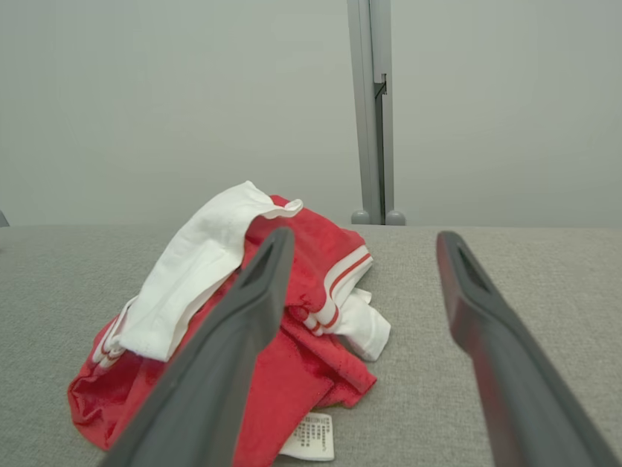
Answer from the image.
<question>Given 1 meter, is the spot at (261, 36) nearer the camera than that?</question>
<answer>yes</answer>
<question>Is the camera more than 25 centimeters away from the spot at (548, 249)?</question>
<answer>yes</answer>
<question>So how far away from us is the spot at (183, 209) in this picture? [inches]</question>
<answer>33.8 inches.</answer>
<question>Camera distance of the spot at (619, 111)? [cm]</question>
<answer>Roughly 49.7 centimeters.</answer>
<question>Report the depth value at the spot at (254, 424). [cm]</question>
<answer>About 18.6 centimeters.</answer>
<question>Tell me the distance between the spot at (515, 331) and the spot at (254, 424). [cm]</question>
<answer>Roughly 15.6 centimeters in a straight line.</answer>
